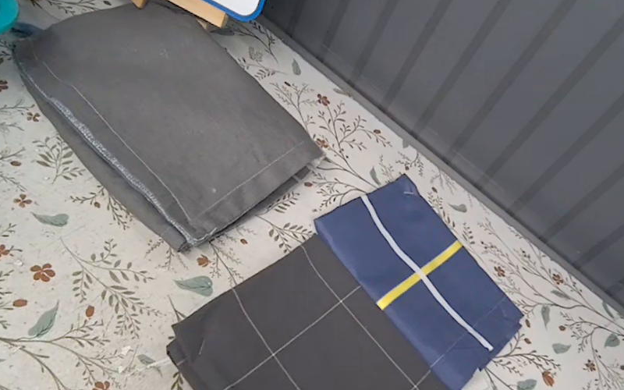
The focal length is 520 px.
I'd like the distance from the camera to the spot at (78, 188).
From the lens, the spot at (78, 188) is about 48.4 centimetres away.
please estimate depth for the spot at (79, 109)
The camera depth at the spot at (79, 109) is 50.0 centimetres.
Estimate the real-world distance between the spot at (207, 182) and the spot at (263, 212).
The distance separating the spot at (207, 182) and the spot at (263, 212) is roughly 7.0 centimetres.
